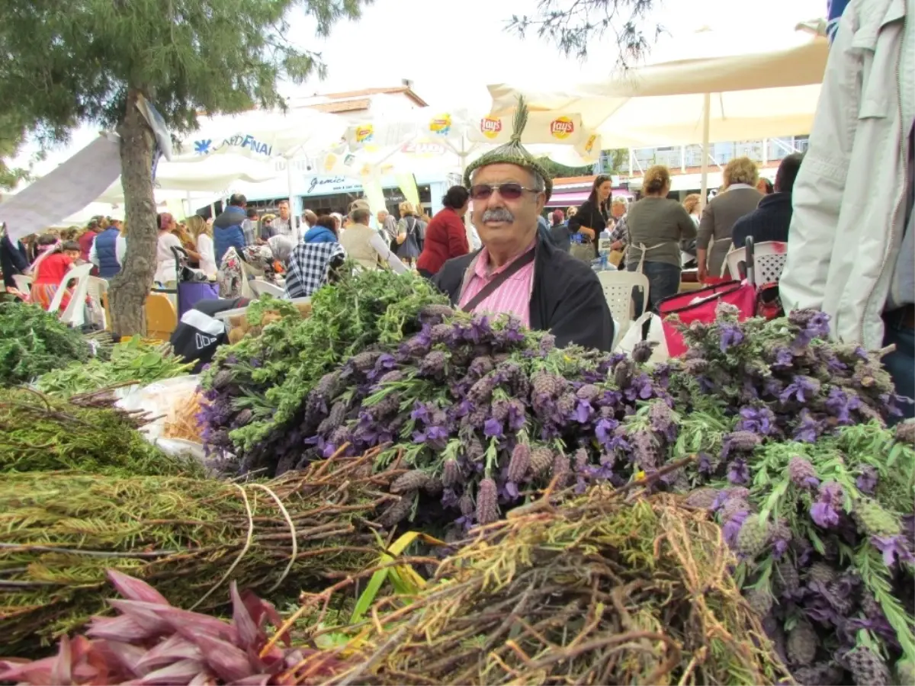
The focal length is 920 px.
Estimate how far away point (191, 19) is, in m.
3.726
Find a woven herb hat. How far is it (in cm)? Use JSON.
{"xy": [512, 152], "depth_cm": 247.0}
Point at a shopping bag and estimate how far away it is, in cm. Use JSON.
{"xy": [704, 308], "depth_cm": 266.3}
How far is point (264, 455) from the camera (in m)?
1.910
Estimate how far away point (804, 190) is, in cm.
231.6
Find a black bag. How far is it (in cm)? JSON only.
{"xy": [202, 331], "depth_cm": 326.7}
